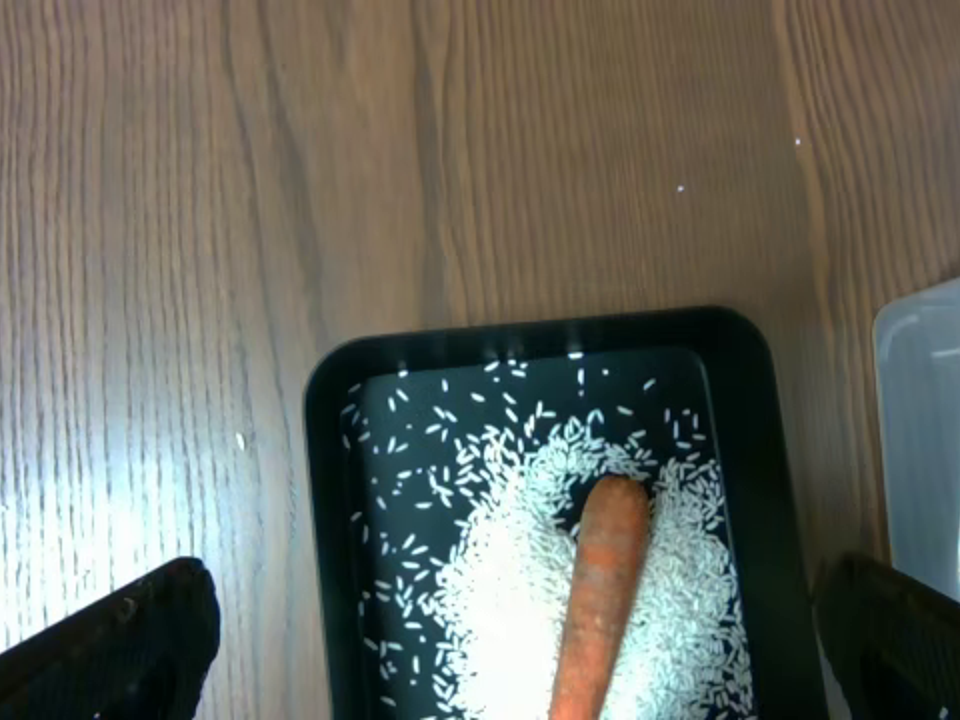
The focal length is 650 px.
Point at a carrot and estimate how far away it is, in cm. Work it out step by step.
Pixel: (617, 509)
Edges: (570, 595), (631, 605)
Span in pixels = √((631 − 570)² + (605 − 595)²) = 62 px
True span ≈ 2.6 cm
Depth = focal length × true span / span in pixels = 650 × 2.6 / 62 = 27.3 cm
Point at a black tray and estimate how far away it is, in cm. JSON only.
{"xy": [701, 349], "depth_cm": 29.8}
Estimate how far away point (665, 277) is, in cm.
30.9
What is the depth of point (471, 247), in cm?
29.4
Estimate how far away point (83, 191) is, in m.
0.269
